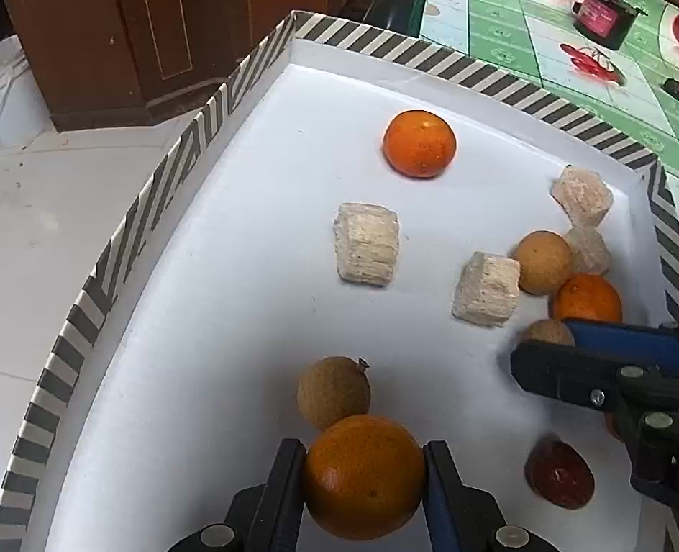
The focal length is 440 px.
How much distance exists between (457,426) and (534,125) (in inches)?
6.88

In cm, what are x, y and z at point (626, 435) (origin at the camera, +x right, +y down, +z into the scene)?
(7.2, 3.7, 8.9)

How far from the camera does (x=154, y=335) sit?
14.8 cm

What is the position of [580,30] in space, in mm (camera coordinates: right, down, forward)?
(249, -278, 376)

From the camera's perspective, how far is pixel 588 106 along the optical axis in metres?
0.289

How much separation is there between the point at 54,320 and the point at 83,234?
0.883 ft

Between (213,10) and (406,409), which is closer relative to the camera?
(406,409)

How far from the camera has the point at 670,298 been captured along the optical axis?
171mm

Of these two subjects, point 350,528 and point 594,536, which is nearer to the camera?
point 350,528

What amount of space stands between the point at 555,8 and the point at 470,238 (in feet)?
1.364

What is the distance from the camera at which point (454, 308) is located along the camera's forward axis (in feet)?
0.556

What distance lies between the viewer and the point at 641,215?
0.704 ft

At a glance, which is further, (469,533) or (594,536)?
(594,536)

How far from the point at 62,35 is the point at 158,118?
462 mm

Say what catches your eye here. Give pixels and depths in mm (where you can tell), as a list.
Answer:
- dark jar (605, 11): 337 mm
- orange (362, 477): 97 mm
- dark red fruit (559, 475): 128 mm
- white tray (193, 152): 162 mm
- small brown round fruit (547, 332)

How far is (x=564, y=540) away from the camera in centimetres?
12.7

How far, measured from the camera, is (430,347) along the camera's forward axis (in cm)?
16.2

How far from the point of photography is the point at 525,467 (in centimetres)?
14.1
